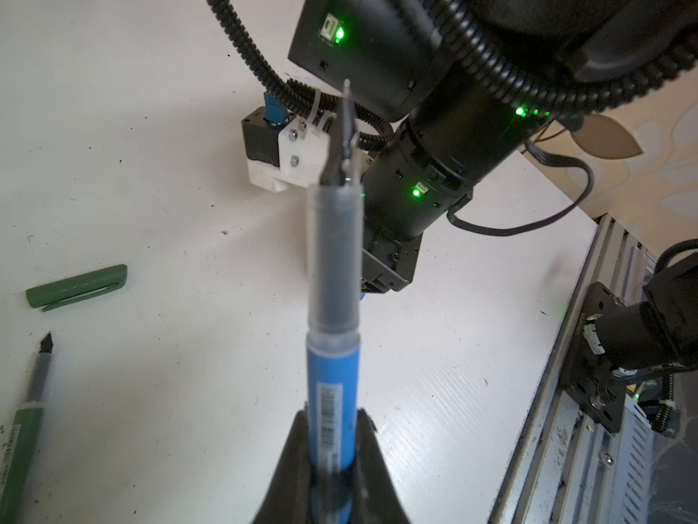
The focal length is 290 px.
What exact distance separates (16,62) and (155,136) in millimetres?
147

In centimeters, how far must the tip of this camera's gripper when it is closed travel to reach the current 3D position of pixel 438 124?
13.9

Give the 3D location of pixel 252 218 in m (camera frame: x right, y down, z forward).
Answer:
(-0.097, -0.040, 0.288)

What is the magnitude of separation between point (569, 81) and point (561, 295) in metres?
0.383

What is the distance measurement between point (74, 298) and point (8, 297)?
39 millimetres

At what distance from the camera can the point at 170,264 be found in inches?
9.37

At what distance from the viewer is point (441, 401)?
0.901 ft

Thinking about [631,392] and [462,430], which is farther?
[631,392]

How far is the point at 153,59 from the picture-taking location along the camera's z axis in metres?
0.338

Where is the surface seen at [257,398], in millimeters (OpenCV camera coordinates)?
(-70, 96, 218)

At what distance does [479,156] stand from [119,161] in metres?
0.305

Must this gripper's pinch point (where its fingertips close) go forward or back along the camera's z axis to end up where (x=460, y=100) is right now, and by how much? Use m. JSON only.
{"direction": "forward", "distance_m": 0.046}

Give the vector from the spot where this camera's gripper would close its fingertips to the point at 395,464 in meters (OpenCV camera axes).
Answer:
(0.043, 0.100, 0.141)

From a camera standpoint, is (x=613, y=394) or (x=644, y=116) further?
(x=644, y=116)

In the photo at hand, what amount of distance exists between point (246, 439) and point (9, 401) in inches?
5.67

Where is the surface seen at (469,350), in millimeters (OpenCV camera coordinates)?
(125, 87, 313)

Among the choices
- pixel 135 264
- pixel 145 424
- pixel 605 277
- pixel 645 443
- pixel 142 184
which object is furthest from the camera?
pixel 605 277

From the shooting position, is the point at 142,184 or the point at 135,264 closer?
the point at 135,264

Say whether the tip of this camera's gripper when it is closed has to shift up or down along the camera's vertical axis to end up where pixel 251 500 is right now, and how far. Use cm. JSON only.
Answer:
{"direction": "down", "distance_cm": 9.7}

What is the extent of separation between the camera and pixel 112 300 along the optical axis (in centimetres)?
21.0

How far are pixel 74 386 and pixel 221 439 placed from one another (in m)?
0.101

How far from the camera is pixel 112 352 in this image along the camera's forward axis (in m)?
0.196

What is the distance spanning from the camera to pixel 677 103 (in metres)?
0.474

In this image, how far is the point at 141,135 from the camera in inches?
11.18

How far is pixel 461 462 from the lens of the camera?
0.839 ft

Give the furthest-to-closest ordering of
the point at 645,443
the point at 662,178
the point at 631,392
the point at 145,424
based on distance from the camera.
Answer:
the point at 662,178, the point at 631,392, the point at 645,443, the point at 145,424

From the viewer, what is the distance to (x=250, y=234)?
0.280 metres
